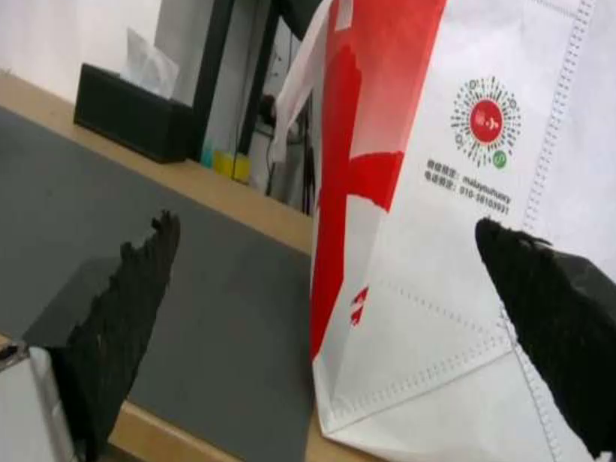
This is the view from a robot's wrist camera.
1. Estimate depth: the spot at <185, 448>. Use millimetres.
215
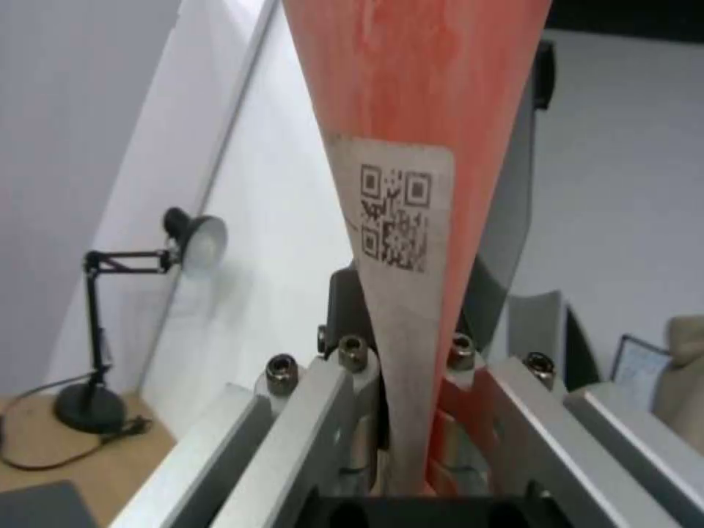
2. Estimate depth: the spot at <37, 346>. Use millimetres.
1158
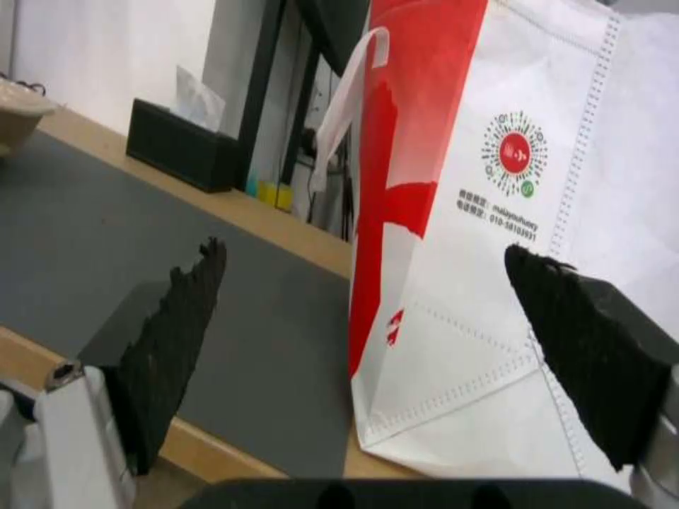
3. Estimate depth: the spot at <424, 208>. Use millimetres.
242
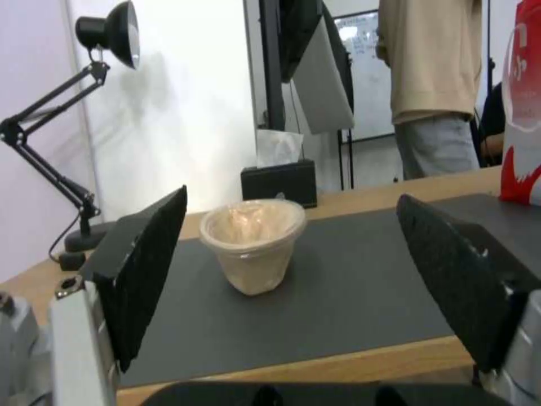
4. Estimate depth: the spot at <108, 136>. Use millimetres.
881
